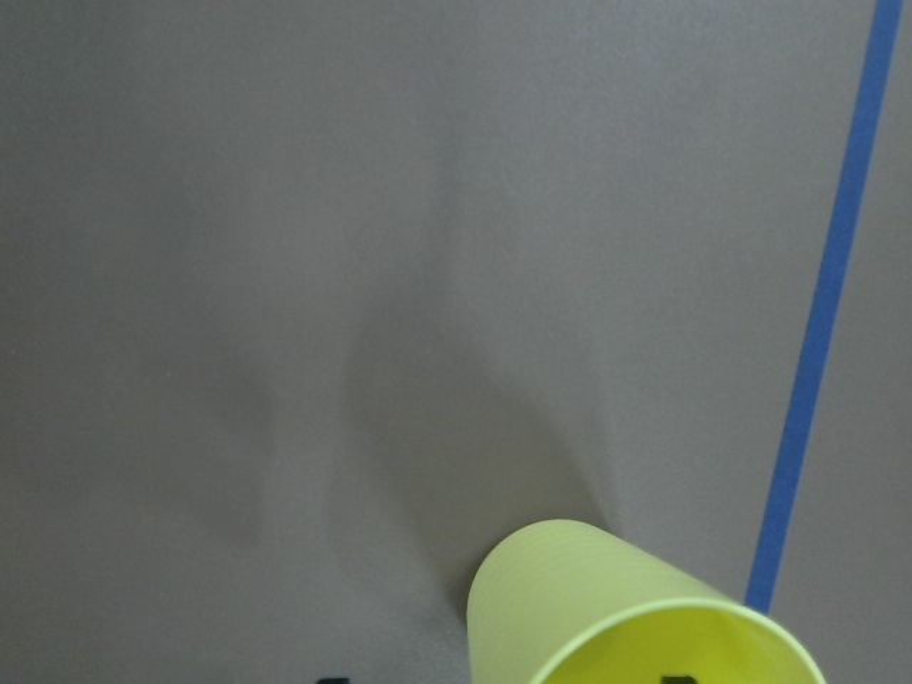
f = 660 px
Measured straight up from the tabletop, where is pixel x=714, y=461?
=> 0 millimetres
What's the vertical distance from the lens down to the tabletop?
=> 200 millimetres
